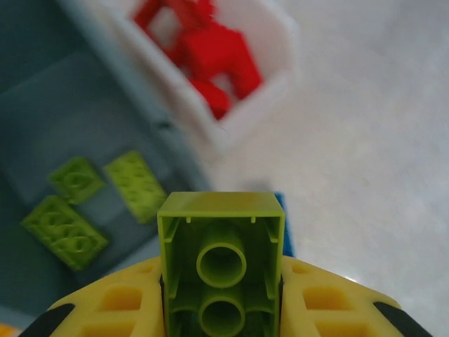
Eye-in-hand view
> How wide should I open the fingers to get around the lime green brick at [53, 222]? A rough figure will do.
4 cm
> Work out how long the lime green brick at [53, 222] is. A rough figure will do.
7 cm
